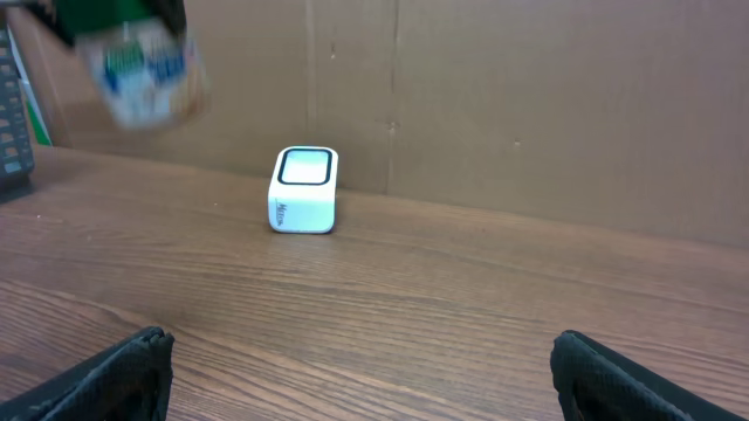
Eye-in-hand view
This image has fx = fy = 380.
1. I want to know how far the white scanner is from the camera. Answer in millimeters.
510 mm.
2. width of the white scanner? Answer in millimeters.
89 mm.
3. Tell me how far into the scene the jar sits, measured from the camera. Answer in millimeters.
220 mm.
